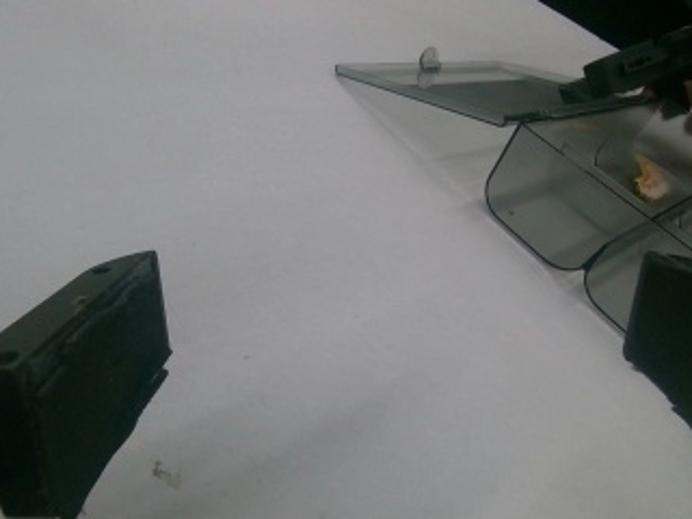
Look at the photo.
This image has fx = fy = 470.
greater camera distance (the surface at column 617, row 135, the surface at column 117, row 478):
the surface at column 617, row 135
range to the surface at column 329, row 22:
355 millimetres
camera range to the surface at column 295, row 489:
116 millimetres
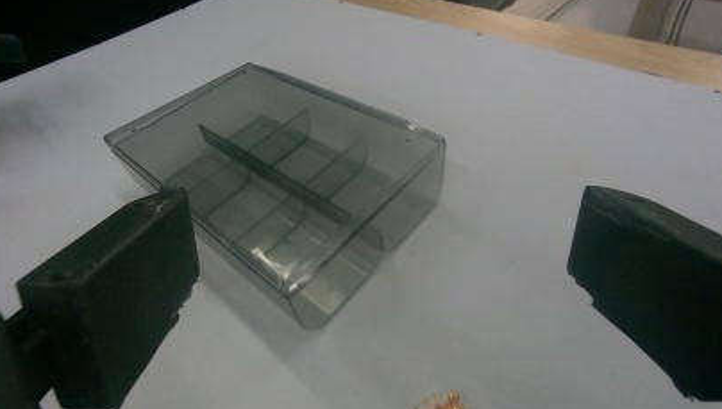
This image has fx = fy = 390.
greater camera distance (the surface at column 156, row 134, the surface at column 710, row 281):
the surface at column 156, row 134
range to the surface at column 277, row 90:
269 millimetres
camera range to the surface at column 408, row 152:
212 millimetres
